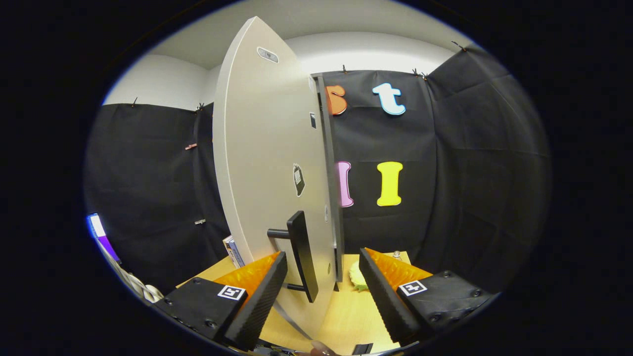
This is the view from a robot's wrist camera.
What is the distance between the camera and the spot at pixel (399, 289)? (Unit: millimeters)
Somewhere near 66 millimeters.

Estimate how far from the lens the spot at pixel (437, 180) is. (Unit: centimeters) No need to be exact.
Estimated at 81 centimeters.

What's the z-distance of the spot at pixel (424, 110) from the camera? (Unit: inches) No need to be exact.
29 inches, roughly.

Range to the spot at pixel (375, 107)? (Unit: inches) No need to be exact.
Looks like 32 inches.

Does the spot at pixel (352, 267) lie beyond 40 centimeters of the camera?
yes

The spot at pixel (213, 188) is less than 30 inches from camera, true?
no

